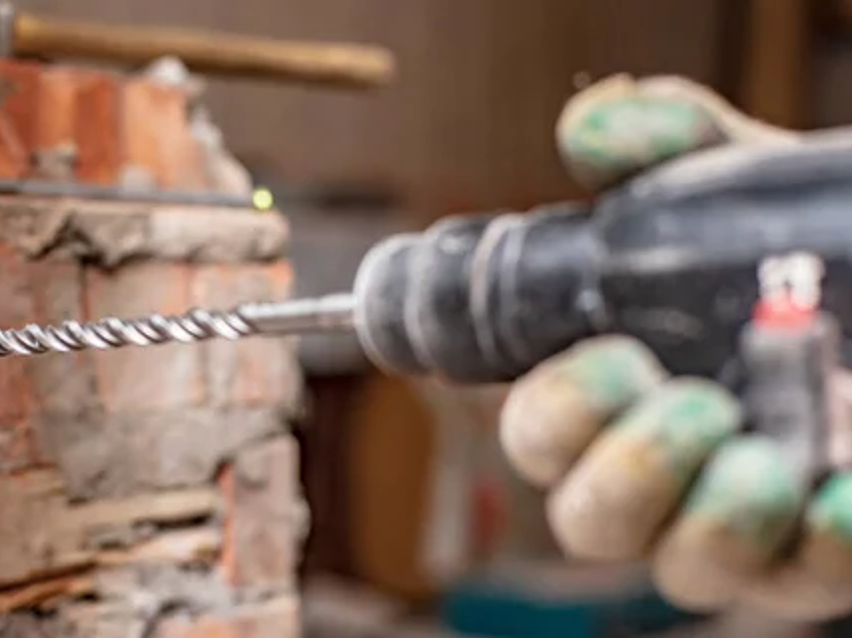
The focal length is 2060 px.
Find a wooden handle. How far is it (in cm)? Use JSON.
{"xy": [206, 50], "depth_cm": 93.3}
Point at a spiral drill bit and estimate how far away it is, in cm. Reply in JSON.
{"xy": [124, 333], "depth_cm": 63.4}
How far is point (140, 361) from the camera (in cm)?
78.3
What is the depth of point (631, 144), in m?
0.614
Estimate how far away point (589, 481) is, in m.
0.588
